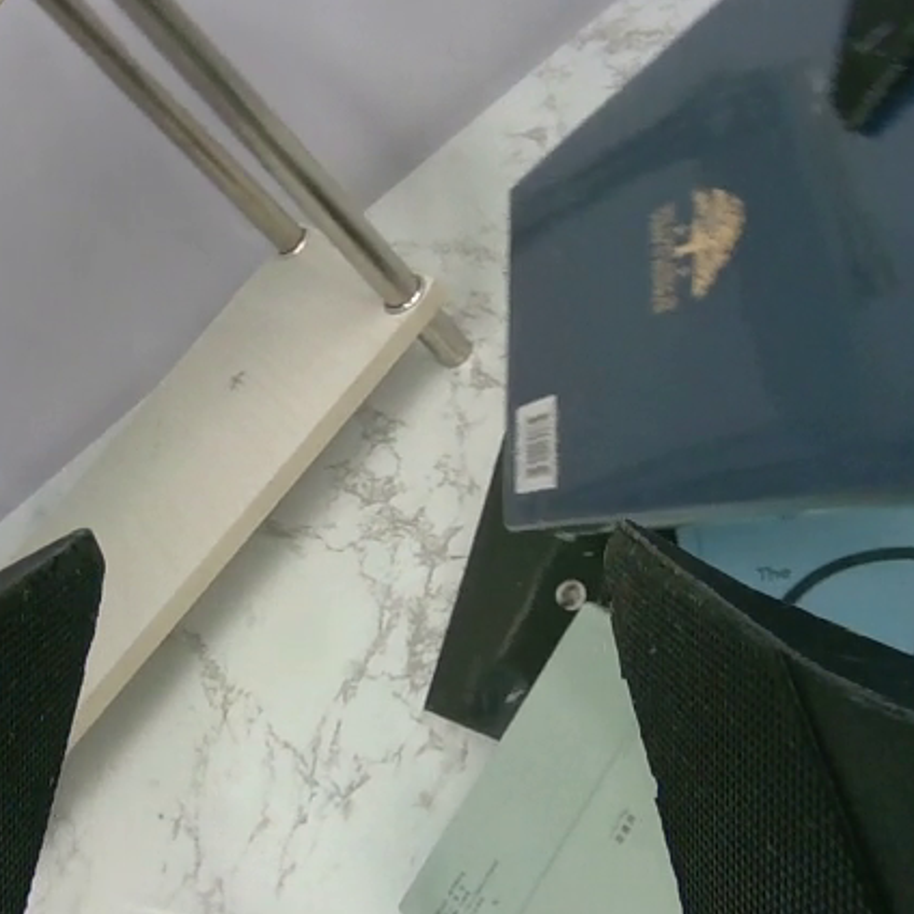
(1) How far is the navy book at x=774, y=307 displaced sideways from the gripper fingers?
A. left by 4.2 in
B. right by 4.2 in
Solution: B
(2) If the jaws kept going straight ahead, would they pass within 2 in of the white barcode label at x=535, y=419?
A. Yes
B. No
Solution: B
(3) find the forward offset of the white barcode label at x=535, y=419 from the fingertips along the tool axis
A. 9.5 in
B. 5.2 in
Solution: B
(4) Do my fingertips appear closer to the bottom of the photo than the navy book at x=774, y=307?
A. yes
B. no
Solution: A
